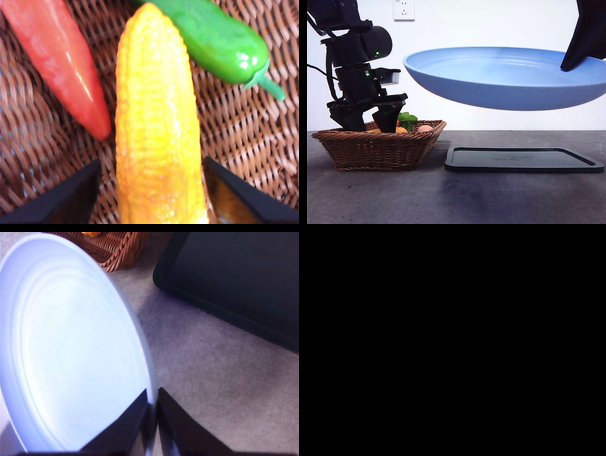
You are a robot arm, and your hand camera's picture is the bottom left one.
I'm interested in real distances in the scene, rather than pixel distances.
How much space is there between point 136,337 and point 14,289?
148 mm

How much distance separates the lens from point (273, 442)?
214 millimetres

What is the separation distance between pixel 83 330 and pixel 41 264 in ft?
0.189

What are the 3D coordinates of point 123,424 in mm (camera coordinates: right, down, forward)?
(-11, 31, 81)

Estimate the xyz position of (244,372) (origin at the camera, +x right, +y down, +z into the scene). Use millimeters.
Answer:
(103, 33, 238)

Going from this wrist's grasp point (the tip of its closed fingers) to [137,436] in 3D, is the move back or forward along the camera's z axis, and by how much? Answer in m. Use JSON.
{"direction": "back", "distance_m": 0.047}

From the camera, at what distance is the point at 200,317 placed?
273 mm

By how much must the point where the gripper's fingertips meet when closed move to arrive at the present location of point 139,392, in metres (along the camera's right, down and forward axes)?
(-0.010, 0.002, 0.011)

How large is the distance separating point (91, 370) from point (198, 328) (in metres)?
0.157

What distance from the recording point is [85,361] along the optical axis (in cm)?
16.5

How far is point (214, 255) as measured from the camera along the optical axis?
10.91 inches

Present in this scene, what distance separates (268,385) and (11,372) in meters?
0.268

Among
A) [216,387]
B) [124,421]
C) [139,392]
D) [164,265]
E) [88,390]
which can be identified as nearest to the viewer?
[124,421]

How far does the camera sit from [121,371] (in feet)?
0.472

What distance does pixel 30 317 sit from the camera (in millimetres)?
195

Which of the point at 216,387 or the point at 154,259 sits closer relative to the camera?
the point at 216,387

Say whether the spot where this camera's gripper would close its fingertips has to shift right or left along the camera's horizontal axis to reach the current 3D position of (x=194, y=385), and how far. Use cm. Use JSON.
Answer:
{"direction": "right", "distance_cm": 5.0}

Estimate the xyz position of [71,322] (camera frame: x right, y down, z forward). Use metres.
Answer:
(-0.065, -0.016, 0.167)

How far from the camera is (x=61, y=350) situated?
181mm

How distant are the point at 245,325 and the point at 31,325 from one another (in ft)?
0.737

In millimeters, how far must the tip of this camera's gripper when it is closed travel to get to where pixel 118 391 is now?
34

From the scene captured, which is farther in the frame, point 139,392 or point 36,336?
point 36,336

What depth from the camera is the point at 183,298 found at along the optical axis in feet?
0.935

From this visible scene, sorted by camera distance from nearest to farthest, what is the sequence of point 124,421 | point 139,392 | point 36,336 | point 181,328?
point 124,421 < point 139,392 < point 36,336 < point 181,328

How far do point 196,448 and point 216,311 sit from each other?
218mm

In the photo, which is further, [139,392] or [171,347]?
[171,347]

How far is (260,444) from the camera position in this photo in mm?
219
